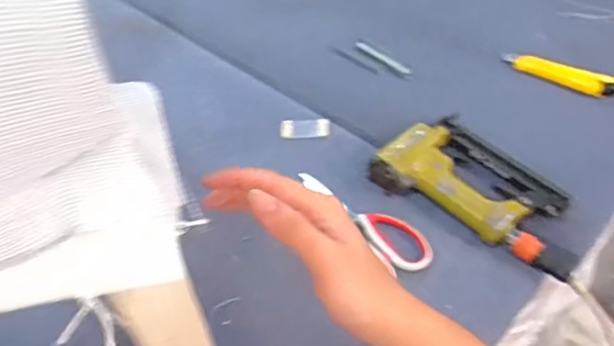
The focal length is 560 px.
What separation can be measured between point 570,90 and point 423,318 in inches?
20.79

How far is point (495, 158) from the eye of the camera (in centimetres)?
66.9

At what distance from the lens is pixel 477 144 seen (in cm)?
68.0

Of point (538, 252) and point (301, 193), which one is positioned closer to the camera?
point (301, 193)

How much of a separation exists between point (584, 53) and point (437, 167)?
321mm

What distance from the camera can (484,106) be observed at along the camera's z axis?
810 mm

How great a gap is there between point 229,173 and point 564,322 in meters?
0.900

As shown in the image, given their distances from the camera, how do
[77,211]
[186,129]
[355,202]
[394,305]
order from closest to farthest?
1. [77,211]
2. [394,305]
3. [355,202]
4. [186,129]

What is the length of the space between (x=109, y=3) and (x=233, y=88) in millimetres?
344

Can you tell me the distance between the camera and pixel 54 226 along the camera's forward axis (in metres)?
0.207

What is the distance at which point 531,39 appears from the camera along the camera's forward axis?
0.835 m

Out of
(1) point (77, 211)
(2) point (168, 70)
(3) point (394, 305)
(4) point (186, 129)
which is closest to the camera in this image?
(1) point (77, 211)

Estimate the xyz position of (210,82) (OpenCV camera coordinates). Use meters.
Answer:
(-0.146, -0.137, 0.843)

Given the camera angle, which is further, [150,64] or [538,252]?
[150,64]

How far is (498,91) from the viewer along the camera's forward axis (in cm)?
81.1

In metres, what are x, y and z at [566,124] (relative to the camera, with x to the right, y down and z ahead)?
(0.355, -0.066, 0.775)

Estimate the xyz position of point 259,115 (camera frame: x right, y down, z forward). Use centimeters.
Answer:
(-6.7, -8.1, 78.9)

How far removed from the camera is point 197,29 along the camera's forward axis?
3.152 feet

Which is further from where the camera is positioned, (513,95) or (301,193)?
(513,95)

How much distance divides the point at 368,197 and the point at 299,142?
130mm

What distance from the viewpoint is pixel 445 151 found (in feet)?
2.270

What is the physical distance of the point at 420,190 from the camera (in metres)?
0.668

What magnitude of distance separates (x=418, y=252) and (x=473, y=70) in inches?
12.90
